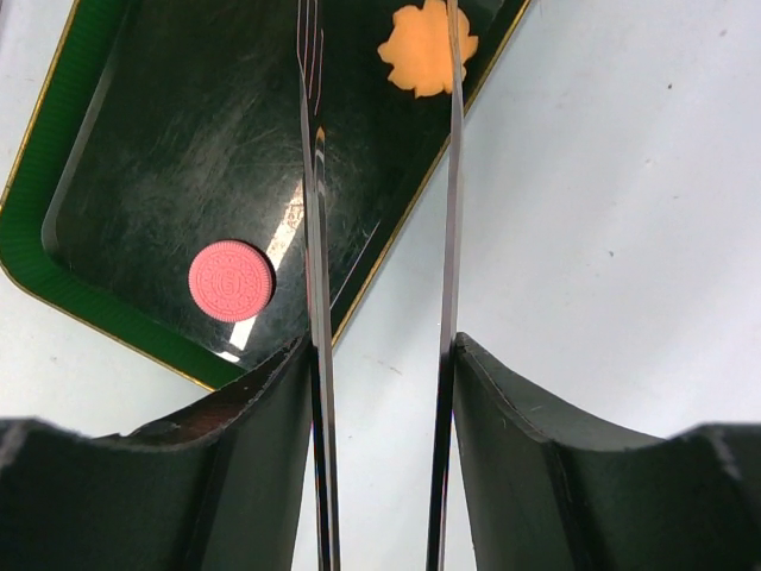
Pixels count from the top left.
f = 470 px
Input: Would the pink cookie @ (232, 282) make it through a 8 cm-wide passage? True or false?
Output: true
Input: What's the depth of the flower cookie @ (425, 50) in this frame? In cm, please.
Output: ~21.5 cm
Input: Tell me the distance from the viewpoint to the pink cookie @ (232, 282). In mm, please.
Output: ~249 mm
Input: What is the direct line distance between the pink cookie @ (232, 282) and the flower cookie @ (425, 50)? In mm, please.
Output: ~151 mm
